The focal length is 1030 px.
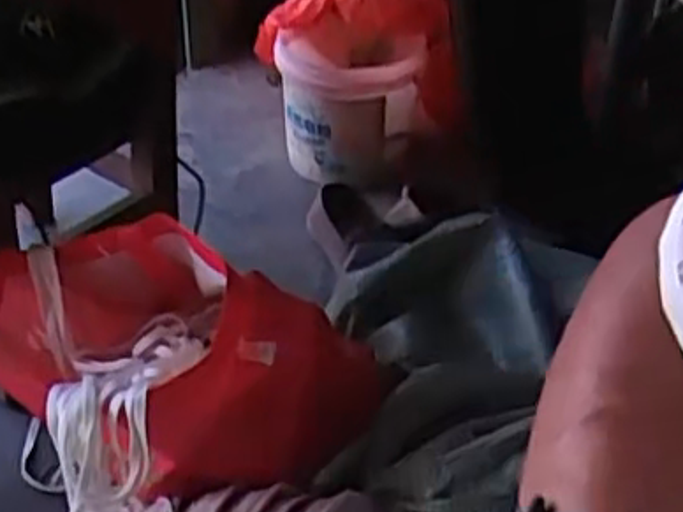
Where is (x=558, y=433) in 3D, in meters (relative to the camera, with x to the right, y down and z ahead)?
(0.071, 0.058, 0.342)

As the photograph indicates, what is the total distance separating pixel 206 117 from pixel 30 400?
916 millimetres

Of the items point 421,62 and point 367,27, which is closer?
point 367,27

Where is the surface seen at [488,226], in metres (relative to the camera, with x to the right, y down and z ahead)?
(0.155, -0.032, 1.108)

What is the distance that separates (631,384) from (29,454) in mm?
901

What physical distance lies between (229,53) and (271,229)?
101.2 cm

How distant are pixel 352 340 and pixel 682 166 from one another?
1044 millimetres

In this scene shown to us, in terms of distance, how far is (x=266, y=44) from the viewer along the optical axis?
65.22 inches

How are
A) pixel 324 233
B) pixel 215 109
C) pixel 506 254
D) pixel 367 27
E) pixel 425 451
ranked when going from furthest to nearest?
pixel 215 109 → pixel 367 27 → pixel 324 233 → pixel 506 254 → pixel 425 451

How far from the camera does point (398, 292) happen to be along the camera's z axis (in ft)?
3.532

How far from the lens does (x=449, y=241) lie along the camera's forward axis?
1102 millimetres

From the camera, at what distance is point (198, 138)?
171.8cm

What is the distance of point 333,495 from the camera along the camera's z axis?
89.0cm

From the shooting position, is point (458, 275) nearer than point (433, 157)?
Yes

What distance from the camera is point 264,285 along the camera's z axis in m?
0.915

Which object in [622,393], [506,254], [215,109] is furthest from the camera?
[215,109]

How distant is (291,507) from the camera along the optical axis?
2.834 feet

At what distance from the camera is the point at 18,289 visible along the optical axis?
0.973 m

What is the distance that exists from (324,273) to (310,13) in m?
0.384

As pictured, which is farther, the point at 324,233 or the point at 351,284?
the point at 324,233

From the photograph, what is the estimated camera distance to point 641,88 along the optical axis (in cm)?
174.2

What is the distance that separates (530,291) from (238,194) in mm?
553

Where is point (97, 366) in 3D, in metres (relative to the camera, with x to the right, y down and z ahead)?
(-0.207, 0.094, 0.868)
